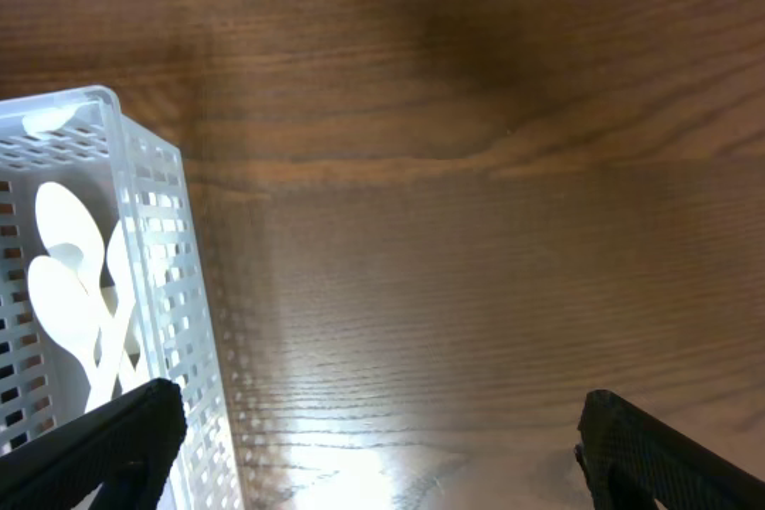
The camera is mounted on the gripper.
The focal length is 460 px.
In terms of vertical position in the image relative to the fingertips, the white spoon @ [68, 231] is further up.
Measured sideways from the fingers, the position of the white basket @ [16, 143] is 0.188 m to the left.
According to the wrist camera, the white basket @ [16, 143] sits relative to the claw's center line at 0.025 m up.
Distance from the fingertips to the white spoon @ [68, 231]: 0.268 m.
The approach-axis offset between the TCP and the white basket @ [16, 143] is 0.164 m.
